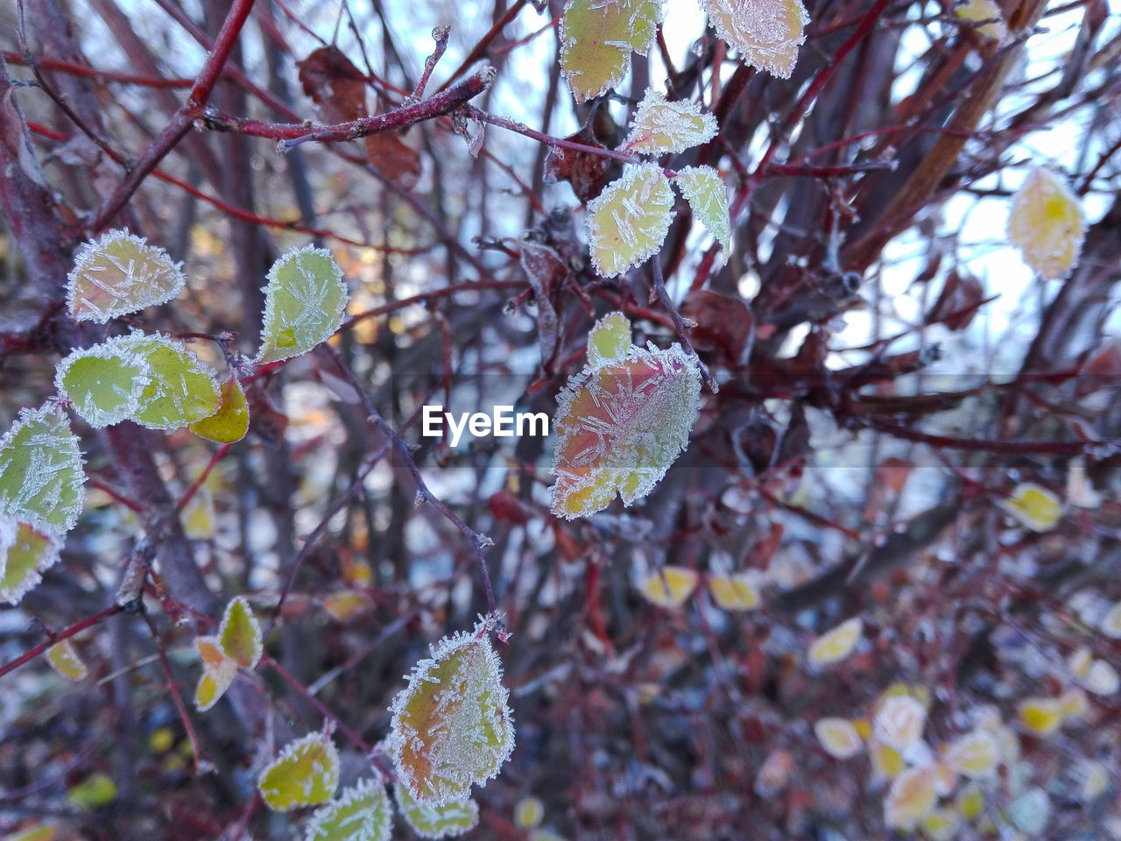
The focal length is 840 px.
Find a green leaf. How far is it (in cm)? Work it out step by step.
Pixel: (451, 720)
Edge pixels: (431, 803), (480, 624)
Span in pixels = sqrt((480 - 431)**2 + (803 - 624)**2) = 186 px
True span ~ 3.1 cm
Depth = focal length * true span / span in pixels = 840 * 3.1 / 186 = 14.0 cm
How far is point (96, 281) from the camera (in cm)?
13.9
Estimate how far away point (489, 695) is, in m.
0.14
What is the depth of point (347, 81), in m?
0.20
